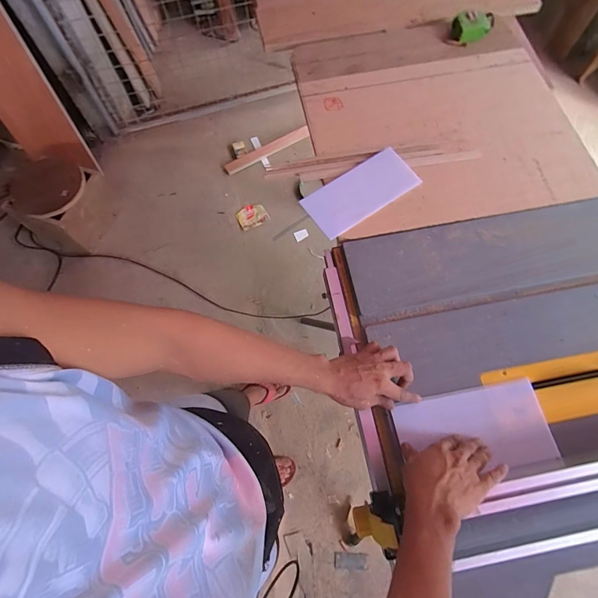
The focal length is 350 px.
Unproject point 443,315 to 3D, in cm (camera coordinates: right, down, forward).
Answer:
(26.0, 3.0, 63.0)

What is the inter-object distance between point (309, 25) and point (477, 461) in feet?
3.46

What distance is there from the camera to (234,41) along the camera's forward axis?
2043 mm

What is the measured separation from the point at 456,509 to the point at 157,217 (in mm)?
1600

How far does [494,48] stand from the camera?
86.0 cm

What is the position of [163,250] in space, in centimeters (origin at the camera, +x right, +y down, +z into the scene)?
(-61.1, -21.8, 157.9)

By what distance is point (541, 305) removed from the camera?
24.83 inches

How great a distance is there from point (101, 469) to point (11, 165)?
2070 millimetres

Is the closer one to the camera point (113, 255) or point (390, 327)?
point (390, 327)

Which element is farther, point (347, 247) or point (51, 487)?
point (347, 247)

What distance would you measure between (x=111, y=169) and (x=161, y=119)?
0.35 meters

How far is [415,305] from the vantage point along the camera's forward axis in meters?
0.64

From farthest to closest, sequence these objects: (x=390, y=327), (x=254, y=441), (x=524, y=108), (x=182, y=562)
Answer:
(x=524, y=108), (x=390, y=327), (x=254, y=441), (x=182, y=562)

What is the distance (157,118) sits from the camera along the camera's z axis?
1.70 metres

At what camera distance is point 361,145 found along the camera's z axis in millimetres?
756

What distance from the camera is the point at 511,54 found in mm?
855

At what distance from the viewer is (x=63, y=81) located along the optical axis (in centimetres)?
141.1

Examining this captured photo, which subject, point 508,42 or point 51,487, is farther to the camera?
point 508,42

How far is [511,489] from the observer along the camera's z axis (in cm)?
46.0

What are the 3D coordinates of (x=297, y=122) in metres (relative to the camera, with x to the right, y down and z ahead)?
(-0.006, -0.929, 1.853)

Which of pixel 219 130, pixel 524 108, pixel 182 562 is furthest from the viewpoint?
pixel 219 130

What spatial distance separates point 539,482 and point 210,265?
1415 mm

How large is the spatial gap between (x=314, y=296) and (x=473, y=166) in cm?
91.6
